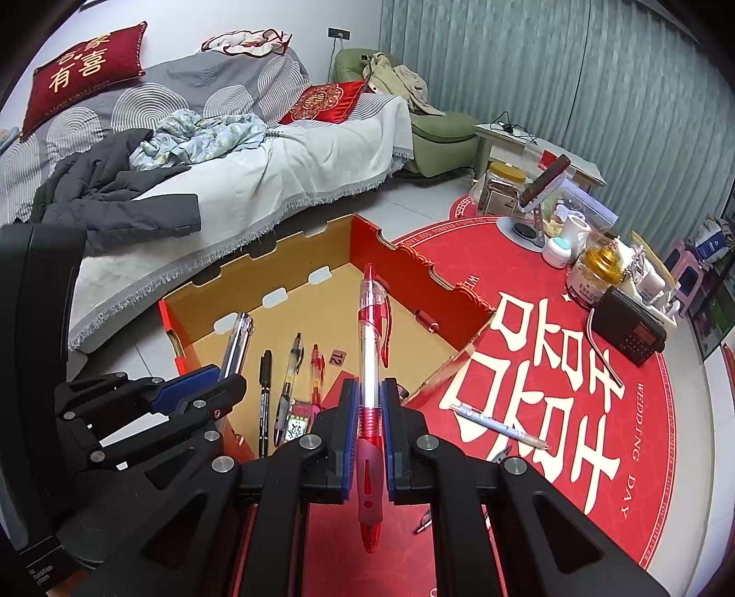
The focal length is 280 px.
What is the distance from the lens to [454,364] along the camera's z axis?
269mm

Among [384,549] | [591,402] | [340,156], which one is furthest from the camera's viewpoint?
[340,156]

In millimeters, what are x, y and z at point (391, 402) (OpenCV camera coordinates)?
(8, 33, 101)

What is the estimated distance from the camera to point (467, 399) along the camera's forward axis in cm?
30.7

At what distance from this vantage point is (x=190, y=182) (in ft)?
2.178

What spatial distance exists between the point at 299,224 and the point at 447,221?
91.9 centimetres

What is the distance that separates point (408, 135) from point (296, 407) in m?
1.501

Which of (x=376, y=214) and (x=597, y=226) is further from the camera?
(x=376, y=214)

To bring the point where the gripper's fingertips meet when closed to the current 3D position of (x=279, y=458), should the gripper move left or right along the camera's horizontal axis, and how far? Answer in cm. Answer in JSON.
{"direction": "left", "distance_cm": 2.7}

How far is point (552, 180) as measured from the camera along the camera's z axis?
1.483 ft

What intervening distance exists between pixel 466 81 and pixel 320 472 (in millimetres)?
2684

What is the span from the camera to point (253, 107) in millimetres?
1077

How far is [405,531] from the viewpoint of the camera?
0.676ft

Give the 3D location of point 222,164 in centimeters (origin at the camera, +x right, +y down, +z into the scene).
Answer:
(-49.1, -49.5, 75.2)

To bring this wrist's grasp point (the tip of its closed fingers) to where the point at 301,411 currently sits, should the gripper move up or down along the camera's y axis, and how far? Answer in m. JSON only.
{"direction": "down", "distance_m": 0.063}

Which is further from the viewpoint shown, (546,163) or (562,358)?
(546,163)

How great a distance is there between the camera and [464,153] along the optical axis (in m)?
1.816

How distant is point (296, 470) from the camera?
6.6cm

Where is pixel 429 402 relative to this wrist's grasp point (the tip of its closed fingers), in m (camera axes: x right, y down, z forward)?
(0.065, 0.064, 0.173)

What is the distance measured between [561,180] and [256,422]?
25.39 inches

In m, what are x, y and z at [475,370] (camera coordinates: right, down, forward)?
(0.133, 0.072, 0.334)

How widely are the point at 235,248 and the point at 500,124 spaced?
161.1 centimetres

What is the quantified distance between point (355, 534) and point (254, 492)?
208 mm

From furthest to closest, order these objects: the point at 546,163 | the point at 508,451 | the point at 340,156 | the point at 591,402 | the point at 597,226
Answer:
the point at 340,156, the point at 546,163, the point at 597,226, the point at 591,402, the point at 508,451

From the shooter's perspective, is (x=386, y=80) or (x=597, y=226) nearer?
(x=597, y=226)

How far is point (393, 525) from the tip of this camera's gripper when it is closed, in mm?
182

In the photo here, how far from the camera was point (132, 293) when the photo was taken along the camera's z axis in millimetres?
610
